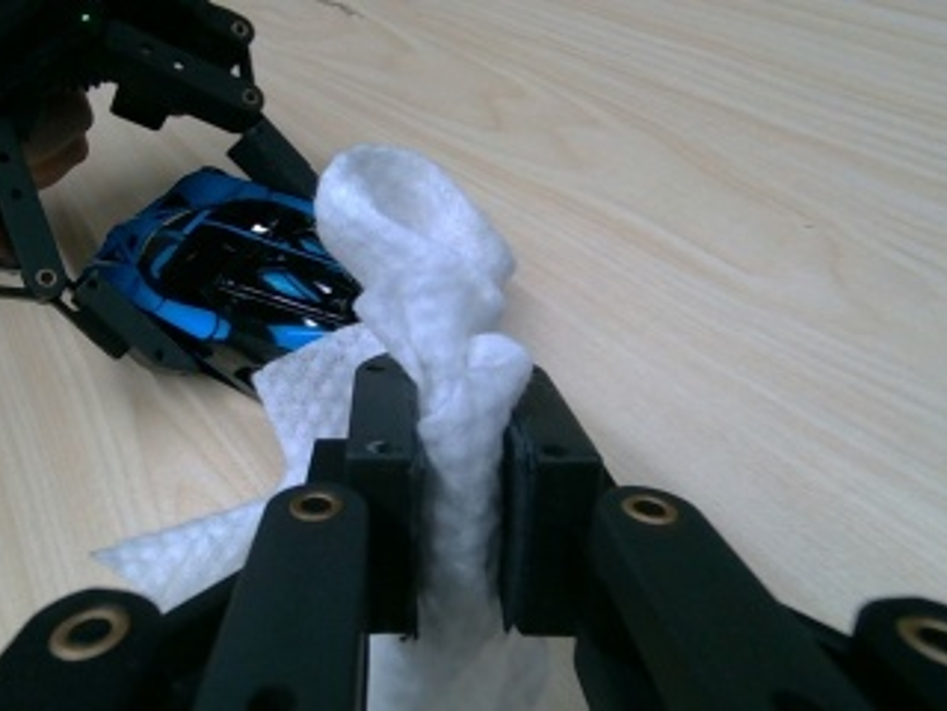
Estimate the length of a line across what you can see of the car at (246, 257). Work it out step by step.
True size ≈ 6.1 cm
Endpoints: (179, 346), (292, 197)
Size in the image = √((292 − 179)² + (346 − 197)²) = 187 px
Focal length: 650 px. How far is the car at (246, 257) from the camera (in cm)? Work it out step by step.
Distance from the camera = focal length × true size / size in the image = 650 × 6.1 / 187 = 21.2 cm
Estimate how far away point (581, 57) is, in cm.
26.5
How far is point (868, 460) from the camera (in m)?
0.140
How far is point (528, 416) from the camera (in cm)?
8.4
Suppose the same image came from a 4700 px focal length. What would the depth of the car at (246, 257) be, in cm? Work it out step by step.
Distance from the camera = focal length × true size / size in the image = 4700 × 6.1 / 187 = 153.3 cm
